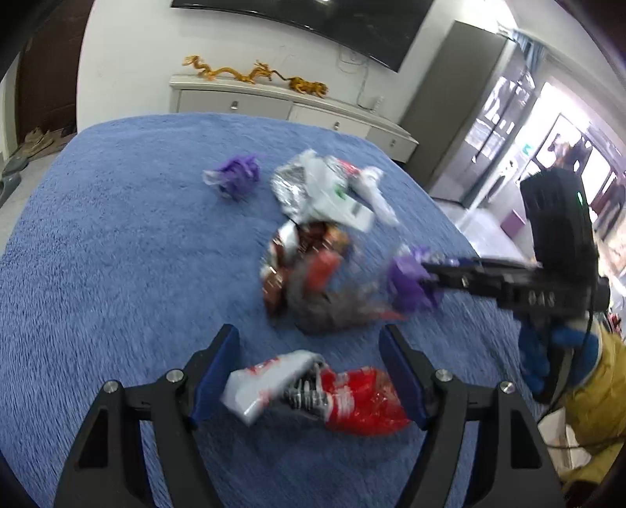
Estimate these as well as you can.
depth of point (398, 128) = 159.0 centimeters
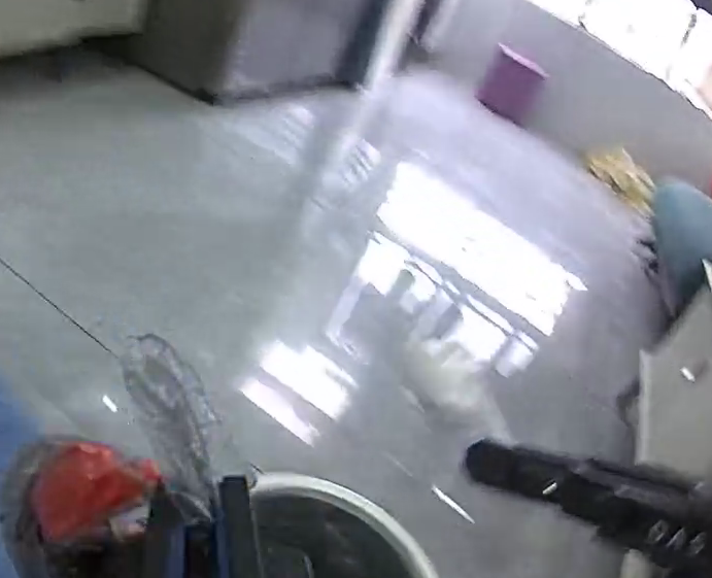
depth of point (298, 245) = 139.4 centimeters
